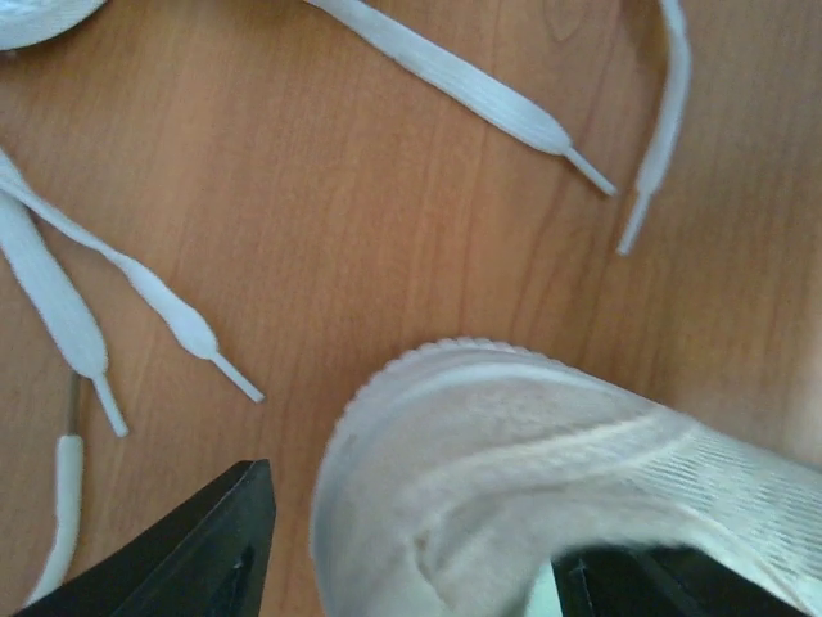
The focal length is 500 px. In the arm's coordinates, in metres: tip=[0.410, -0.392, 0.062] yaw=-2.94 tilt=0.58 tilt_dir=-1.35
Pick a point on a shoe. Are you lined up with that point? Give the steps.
Shoe: at (30, 22)
Going straight down, the gripper lands at: (412, 458)
Offset right in the picture ~ -0.102 m
Offset up in the picture ~ 0.118 m
Picture right, in the arm's axes = (cos(yaw), sin(yaw)) = (cos(-2.94), sin(-2.94)) = (-0.980, -0.200)
Picture up, in the arm's axes = (-sin(yaw), cos(yaw)) = (0.200, -0.980)
Move = offset right * picture right + offset up * picture up = -0.102 * (-0.980, -0.200) + 0.118 * (0.200, -0.980) = (0.124, -0.095) m
Goal = tip + move = (0.410, -0.392) + (0.124, -0.095) = (0.534, -0.487) m
Distance to move = sqrt(0.124**2 + (-0.095)**2) = 0.156 m
Lined up (within 0.02 m)? 0.156 >= 0.02, so no
